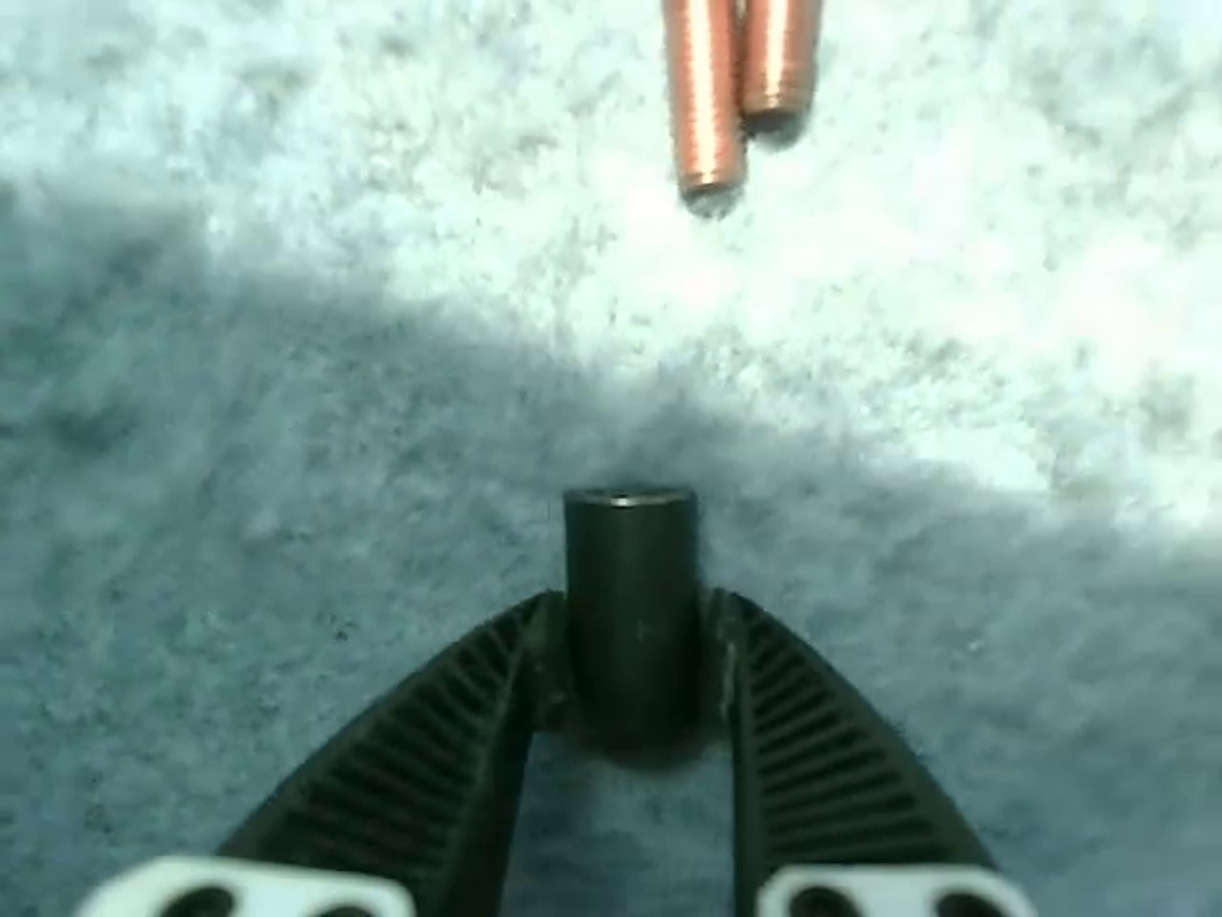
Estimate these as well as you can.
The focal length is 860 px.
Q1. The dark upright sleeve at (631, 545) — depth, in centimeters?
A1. 10.8 centimeters

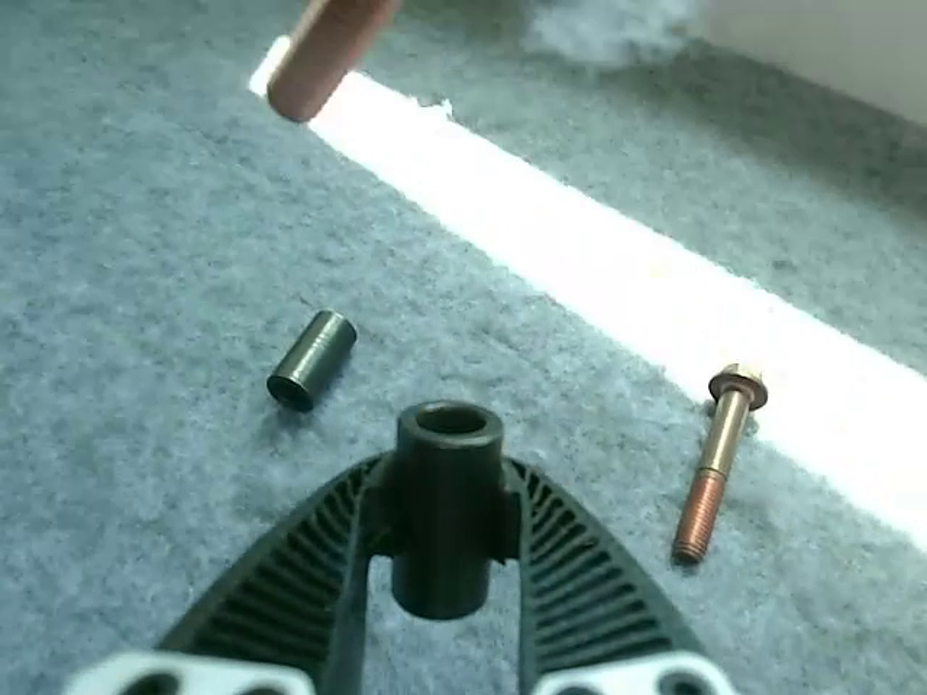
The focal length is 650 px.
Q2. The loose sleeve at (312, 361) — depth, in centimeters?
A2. 22.3 centimeters

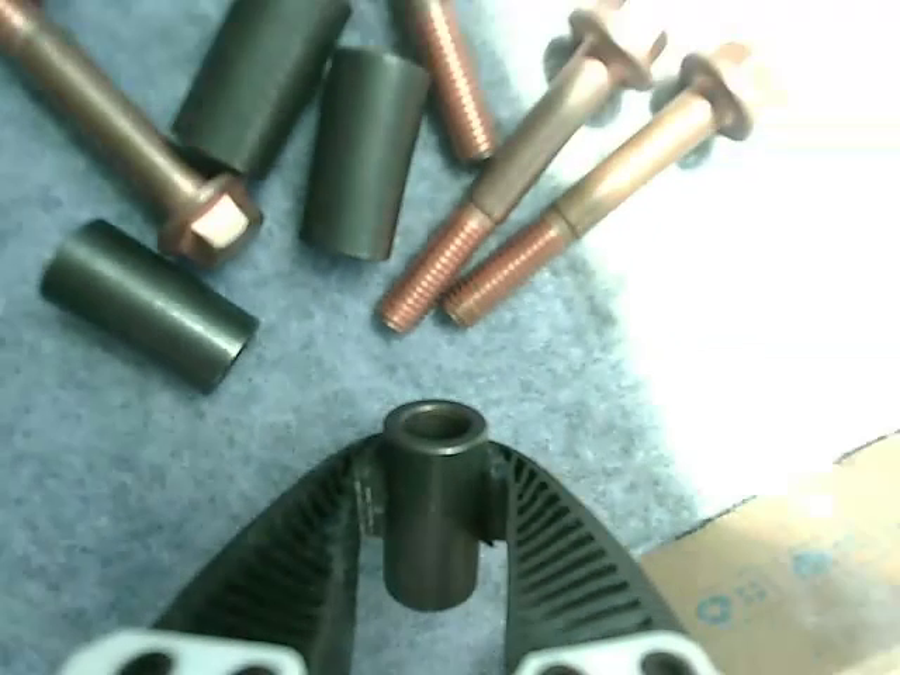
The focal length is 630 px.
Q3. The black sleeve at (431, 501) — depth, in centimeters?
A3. 11.1 centimeters

